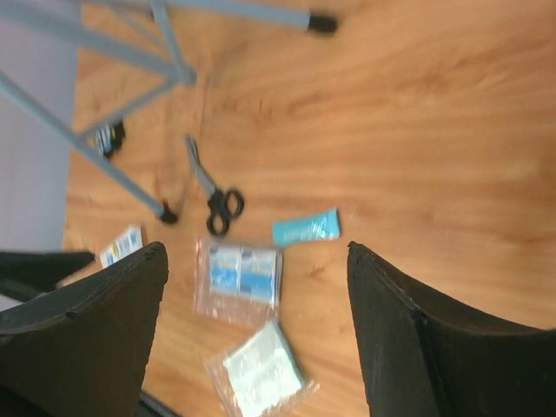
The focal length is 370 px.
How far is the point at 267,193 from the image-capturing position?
38.6 centimetres

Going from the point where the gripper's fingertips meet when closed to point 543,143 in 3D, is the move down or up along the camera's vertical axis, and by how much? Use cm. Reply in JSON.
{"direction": "up", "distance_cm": 5.8}

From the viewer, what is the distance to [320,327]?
13.20 inches

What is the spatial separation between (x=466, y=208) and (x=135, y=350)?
23.6 centimetres

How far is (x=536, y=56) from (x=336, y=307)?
0.767ft

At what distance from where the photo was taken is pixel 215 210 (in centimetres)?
42.8

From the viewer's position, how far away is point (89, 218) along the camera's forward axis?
2.130ft

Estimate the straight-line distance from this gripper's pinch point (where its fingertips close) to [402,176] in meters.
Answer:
0.187

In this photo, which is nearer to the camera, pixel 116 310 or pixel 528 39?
pixel 116 310

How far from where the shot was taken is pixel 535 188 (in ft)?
0.787

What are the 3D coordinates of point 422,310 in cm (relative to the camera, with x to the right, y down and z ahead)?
(3.0, 2.2, 7.9)

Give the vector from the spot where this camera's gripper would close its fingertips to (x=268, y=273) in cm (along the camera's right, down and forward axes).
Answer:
(0.0, 4.6, 21.7)

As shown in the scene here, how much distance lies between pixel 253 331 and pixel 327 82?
0.843ft

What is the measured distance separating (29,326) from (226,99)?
397mm

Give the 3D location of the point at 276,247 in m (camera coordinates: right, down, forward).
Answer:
(-0.001, 0.039, 0.374)

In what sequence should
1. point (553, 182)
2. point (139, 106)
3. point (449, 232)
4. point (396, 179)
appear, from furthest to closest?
point (139, 106), point (396, 179), point (449, 232), point (553, 182)

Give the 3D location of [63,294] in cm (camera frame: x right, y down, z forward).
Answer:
(-5.3, 2.1, 9.0)

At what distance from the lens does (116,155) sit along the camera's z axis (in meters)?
0.598

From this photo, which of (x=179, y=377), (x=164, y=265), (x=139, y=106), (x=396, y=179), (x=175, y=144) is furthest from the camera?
(x=139, y=106)

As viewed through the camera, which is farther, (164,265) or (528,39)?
(528,39)

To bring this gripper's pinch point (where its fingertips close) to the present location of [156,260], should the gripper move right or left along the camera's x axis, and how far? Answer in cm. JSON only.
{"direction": "left", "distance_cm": 3.4}

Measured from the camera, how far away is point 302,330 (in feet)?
1.139

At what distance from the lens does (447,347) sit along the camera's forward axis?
63 millimetres

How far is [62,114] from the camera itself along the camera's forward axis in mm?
769

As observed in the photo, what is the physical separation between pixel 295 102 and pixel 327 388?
0.267 metres

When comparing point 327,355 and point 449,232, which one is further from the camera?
point 327,355

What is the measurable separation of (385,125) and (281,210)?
12.8 centimetres
